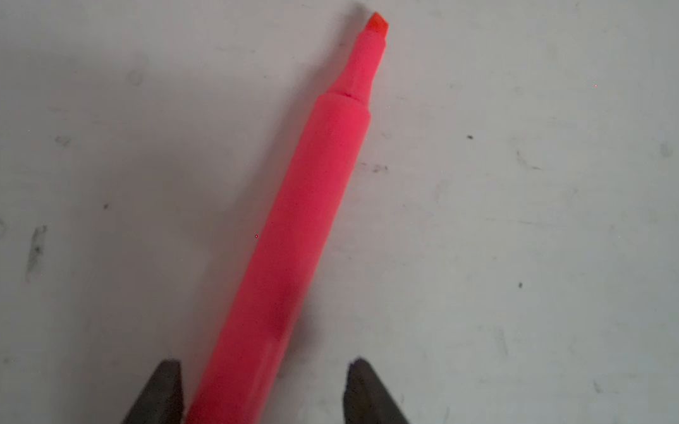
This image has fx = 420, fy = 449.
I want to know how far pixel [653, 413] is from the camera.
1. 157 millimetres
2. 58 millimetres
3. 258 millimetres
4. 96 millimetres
1.
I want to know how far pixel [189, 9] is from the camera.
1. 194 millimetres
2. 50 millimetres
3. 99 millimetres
3.
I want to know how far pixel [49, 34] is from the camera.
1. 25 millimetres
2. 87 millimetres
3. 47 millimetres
2.
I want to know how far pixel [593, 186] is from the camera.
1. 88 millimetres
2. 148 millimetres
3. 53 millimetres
2.
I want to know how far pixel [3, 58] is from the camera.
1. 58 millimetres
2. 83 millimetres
2.
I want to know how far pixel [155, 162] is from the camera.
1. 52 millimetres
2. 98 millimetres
2.
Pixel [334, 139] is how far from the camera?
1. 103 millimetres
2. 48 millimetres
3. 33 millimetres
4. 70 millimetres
1.
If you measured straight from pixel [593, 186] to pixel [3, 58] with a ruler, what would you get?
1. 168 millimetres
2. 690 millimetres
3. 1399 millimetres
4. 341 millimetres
1.
